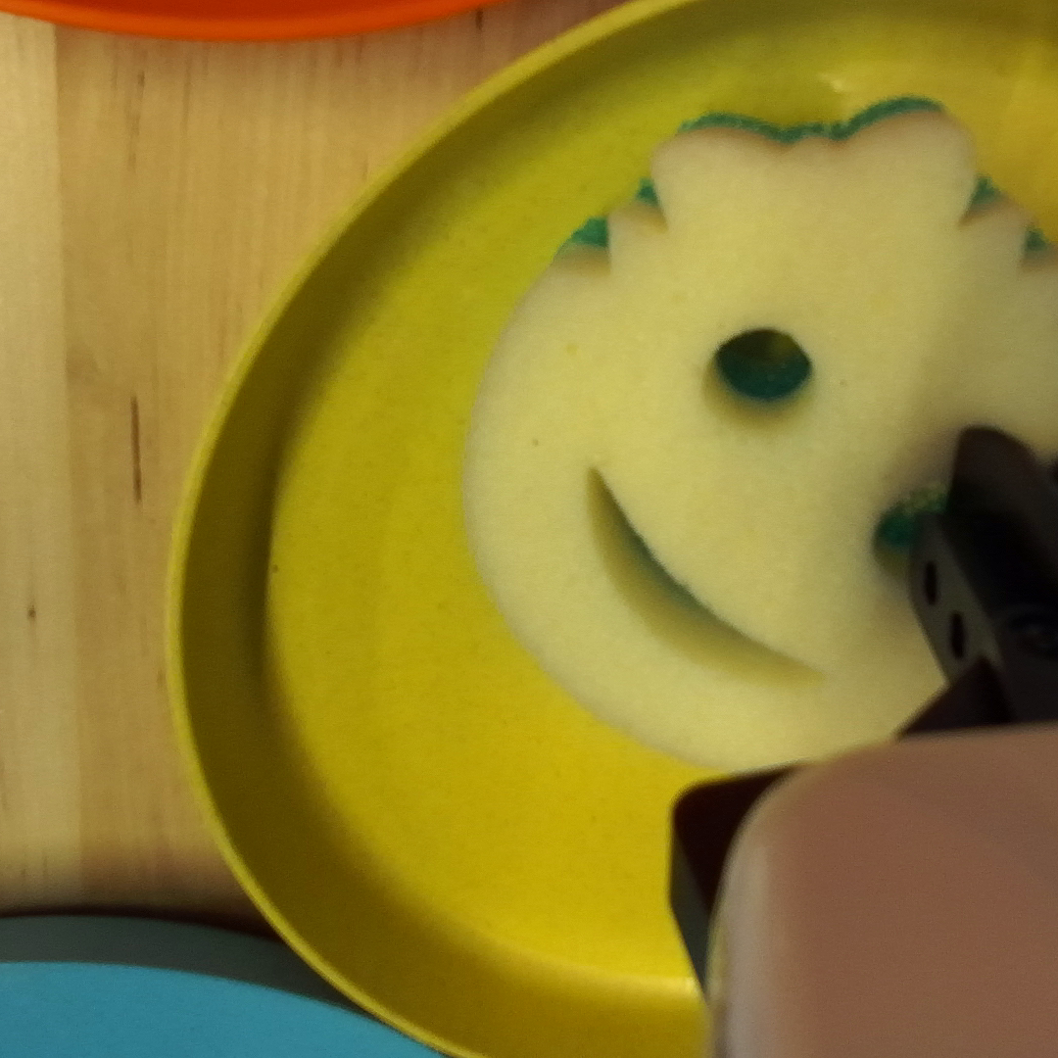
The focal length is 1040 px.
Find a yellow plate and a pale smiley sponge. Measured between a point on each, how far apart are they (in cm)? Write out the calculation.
Yellow plate: pixel (358, 786), depth ≈ 22.5 cm
Pale smiley sponge: pixel (769, 530), depth ≈ 15.5 cm
Offset across the image ≈ 9.6 cm
Depth offset = 22.5 - 15.5 = 7.0 cm
Straight-line distance = √(offset across the image² + depth offset²) = √(9.6² + 7.0²) = 11.9 cm
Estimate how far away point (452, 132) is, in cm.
15.0
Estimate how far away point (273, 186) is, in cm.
17.1
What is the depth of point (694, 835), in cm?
9.8
